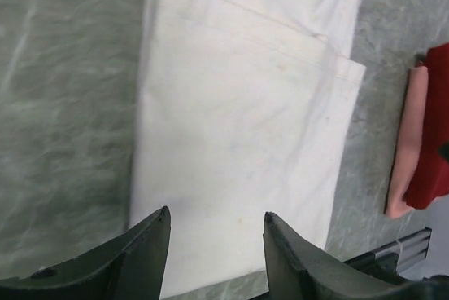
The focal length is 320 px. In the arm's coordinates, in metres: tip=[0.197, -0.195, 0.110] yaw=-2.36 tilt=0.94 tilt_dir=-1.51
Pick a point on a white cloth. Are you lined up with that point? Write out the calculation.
White cloth: pixel (247, 103)
Where the gripper would land, going straight down: (128, 181)
Offset right in the picture ≈ 0.096 m
Offset up in the picture ≈ 0.053 m
Picture right, in the arm's axes = (cos(yaw), sin(yaw)) = (cos(-2.36), sin(-2.36)) = (-0.710, -0.704)
Picture up, in the arm's axes = (-sin(yaw), cos(yaw)) = (0.704, -0.710)
Move = offset right × picture right + offset up × picture up = 0.096 × (-0.710, -0.704) + 0.053 × (0.704, -0.710) = (-0.031, -0.105) m
Target = tip + move = (0.197, -0.195) + (-0.031, -0.105) = (0.166, -0.300) m
Length of the move = √((-0.031)² + (-0.105)²) = 0.109 m
Lined up (within 0.02 m)? 0.109 ≥ 0.02, so no
